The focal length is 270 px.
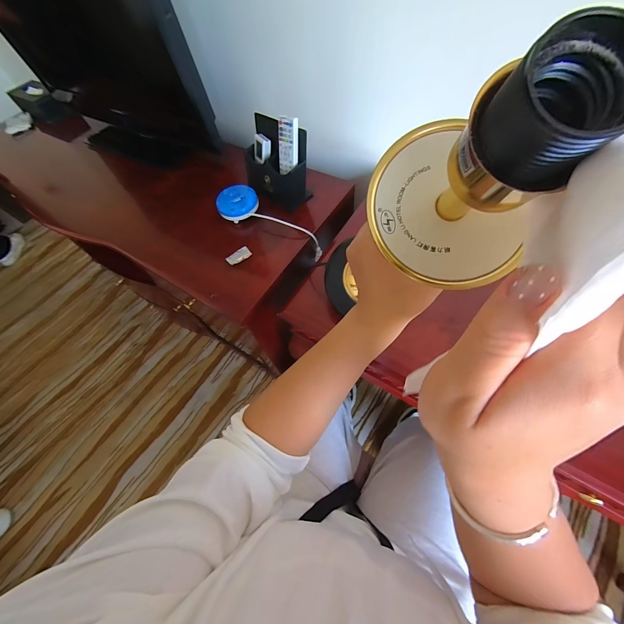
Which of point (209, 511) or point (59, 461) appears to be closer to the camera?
point (209, 511)

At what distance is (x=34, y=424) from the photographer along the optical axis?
4.038ft

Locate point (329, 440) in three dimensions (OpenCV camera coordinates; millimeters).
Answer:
(41, 292, 609)

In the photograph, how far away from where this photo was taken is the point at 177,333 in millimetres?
1399

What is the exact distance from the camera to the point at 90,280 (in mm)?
1654

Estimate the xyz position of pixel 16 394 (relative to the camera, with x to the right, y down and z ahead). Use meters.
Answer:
(-1.456, 0.405, 1.317)

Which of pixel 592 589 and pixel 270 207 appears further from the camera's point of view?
pixel 270 207

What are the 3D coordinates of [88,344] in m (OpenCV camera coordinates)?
(-1.174, 0.169, 1.406)

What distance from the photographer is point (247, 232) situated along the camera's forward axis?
0.690m

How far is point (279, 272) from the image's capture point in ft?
1.988

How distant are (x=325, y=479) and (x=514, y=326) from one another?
0.553 metres

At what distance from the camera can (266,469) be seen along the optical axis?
0.276 metres

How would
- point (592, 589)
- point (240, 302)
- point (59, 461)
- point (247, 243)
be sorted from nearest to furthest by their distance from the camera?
point (592, 589) < point (240, 302) < point (247, 243) < point (59, 461)

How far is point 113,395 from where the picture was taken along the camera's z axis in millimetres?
1272

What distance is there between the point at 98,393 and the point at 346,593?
153.1 cm

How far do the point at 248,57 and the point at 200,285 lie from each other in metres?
0.753

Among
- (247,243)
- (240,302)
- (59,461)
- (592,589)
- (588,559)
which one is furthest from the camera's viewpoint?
(59,461)

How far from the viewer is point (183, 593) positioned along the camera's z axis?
0.176m

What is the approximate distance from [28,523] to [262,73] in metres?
1.859

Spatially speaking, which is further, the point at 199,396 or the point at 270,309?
the point at 199,396

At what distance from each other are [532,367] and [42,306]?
7.251 feet

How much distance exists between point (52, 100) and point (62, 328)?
1.076m

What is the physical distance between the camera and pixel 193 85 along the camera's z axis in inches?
25.39
